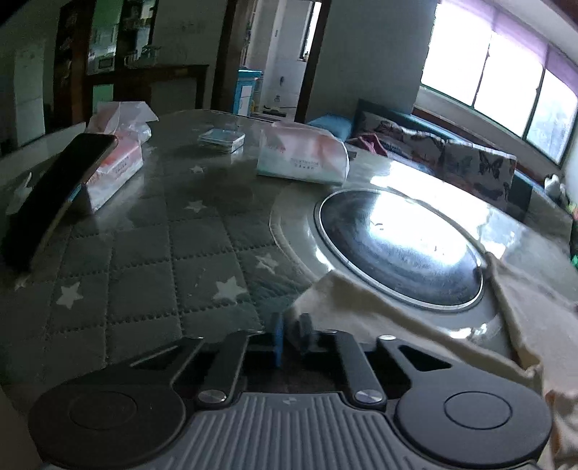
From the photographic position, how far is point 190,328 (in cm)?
15.9

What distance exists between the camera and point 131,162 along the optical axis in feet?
0.898

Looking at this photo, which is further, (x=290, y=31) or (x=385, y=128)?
(x=290, y=31)

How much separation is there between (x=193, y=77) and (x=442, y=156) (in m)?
2.079

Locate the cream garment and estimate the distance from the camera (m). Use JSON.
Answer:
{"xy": [415, 325], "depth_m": 0.172}

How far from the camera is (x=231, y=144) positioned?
39.6cm

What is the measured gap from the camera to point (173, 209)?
0.254 metres

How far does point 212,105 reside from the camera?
2.026m

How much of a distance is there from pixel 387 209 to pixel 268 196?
16.8 cm

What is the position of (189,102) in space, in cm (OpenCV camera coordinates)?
(-88.7, -134.6, 198.4)

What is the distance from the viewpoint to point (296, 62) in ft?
10.679

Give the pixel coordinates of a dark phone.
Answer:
(54, 191)

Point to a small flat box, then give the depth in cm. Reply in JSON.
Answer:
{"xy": [221, 140], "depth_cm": 39.6}

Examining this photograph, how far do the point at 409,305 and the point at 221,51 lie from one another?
237.9 cm

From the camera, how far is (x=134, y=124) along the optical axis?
349 millimetres

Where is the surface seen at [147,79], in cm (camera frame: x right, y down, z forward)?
(-118.6, -146.7, 165.4)

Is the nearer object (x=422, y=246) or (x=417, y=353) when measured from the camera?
(x=417, y=353)

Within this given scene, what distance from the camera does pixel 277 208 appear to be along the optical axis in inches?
11.49

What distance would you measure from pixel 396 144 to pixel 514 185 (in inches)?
41.39

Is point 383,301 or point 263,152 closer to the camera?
point 383,301
